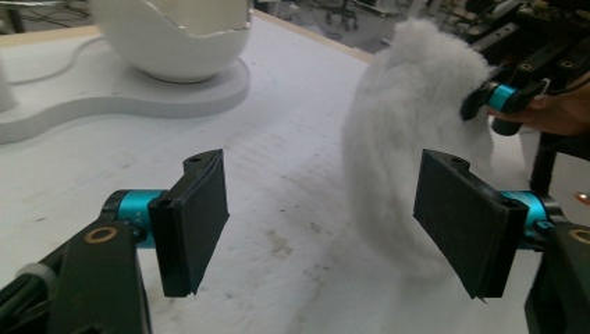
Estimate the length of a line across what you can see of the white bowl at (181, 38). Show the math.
Physical span ≈ 11.5 cm
Edge pixels: (107, 41), (245, 41)
Span in pixels = 245 − 107 = 138 px
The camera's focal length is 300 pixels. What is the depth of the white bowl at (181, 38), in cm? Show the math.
Distance from the camera = focal length × physical span / span in pixels = 300 × 11.5 / 138 = 25.0 cm
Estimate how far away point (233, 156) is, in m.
0.25
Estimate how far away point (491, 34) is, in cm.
21.5
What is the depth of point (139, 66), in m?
0.26
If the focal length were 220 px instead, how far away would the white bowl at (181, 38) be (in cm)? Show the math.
Distance from the camera = focal length × physical span / span in pixels = 220 × 11.5 / 138 = 18.3 cm
